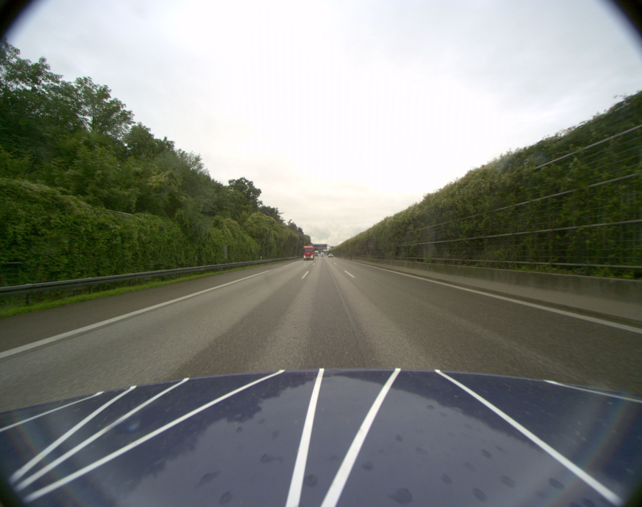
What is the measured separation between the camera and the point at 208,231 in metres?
21.5

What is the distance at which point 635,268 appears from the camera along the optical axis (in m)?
5.00

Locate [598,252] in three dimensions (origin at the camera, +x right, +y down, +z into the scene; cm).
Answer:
(676, -8, 552)

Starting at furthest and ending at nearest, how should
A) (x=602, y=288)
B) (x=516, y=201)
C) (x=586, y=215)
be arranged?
(x=516, y=201), (x=586, y=215), (x=602, y=288)

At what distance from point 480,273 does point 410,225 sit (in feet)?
29.3

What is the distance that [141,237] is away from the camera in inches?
532

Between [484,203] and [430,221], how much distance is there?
5.13m

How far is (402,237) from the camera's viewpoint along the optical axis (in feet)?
63.1

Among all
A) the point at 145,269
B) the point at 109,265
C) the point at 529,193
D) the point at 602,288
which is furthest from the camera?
the point at 145,269

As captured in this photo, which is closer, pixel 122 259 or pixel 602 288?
pixel 602 288

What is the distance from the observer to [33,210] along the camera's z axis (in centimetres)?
885

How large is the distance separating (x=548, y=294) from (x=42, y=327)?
13.3 metres

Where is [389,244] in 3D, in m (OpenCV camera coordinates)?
(6.58, -1.14, 22.17)

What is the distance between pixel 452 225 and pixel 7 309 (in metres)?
18.5

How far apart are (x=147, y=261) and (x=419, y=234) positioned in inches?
725

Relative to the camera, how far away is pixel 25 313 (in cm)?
684

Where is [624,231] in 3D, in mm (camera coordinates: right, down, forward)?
(6689, -554, 4996)

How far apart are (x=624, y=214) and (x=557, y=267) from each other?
2093mm

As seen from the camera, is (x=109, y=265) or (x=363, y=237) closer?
(x=109, y=265)

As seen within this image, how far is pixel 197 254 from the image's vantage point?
20.4 m

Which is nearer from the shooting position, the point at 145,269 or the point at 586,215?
the point at 586,215

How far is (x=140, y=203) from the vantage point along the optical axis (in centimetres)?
1686

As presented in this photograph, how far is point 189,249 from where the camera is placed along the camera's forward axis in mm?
18769
